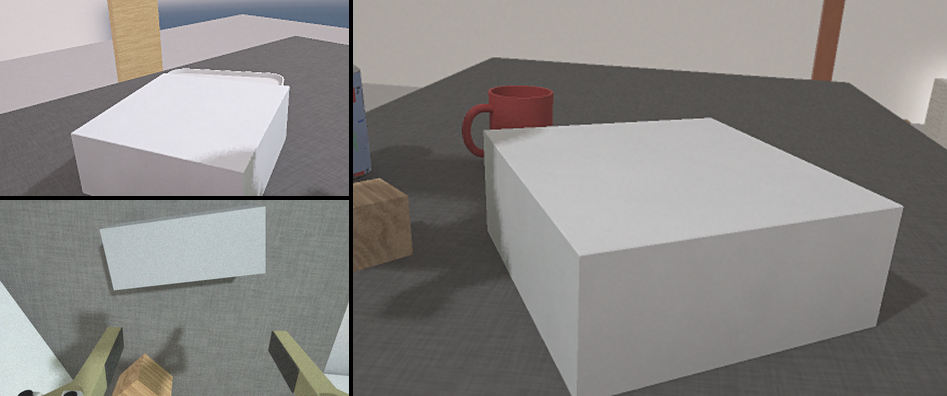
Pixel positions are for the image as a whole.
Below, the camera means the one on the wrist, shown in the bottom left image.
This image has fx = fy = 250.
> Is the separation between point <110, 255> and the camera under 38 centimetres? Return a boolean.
True
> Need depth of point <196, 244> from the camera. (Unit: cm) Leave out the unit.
22.3
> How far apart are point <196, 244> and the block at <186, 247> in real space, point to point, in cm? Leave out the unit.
0.9
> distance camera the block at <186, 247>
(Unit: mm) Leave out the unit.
224
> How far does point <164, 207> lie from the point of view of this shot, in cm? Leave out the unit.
27.0
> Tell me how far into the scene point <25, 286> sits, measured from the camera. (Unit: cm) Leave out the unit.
31.2
